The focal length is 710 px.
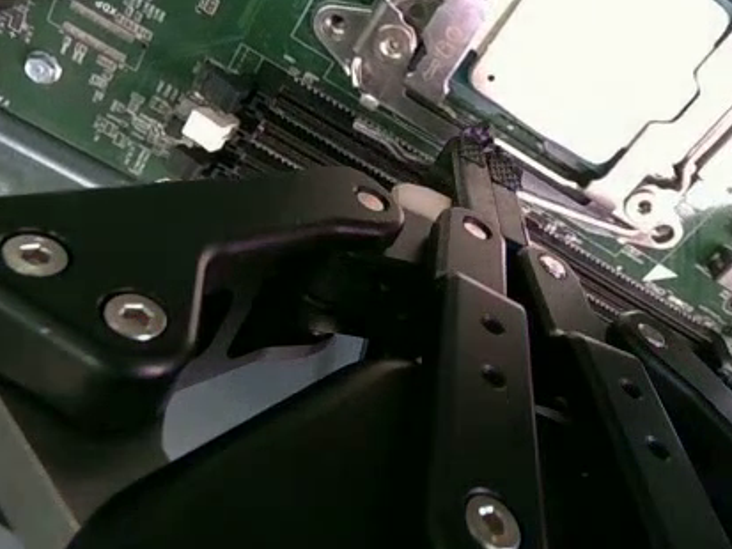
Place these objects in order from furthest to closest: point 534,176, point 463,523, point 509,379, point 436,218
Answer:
1. point 534,176
2. point 436,218
3. point 509,379
4. point 463,523

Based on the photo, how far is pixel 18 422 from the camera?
7.1cm

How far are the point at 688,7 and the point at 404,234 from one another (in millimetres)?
75

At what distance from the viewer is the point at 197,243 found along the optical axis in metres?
0.088

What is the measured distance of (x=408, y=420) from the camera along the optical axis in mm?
84

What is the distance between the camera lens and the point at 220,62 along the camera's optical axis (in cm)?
15.8

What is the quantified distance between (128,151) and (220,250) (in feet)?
0.324

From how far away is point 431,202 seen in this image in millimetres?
132

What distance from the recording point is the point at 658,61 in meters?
0.138

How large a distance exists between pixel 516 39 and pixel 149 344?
10.1 centimetres

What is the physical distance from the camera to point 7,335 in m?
0.071

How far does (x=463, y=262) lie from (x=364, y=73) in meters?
0.062

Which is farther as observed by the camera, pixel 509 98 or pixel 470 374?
pixel 509 98

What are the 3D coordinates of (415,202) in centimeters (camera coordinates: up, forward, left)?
(1.3, 13.0, -0.9)

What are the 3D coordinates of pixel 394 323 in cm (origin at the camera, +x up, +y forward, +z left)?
(-0.8, 11.2, -0.5)

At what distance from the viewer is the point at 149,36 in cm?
15.7

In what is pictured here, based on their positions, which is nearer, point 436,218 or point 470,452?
point 470,452

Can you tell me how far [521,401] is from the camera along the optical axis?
0.083 metres

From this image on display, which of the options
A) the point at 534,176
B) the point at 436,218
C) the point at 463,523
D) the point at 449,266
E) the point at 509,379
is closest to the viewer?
the point at 463,523

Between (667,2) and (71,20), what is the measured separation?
12.8 centimetres

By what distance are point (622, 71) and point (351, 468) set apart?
106 millimetres

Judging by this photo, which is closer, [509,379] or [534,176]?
[509,379]

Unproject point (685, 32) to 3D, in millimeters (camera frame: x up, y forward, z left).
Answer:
(49, 134, -65)
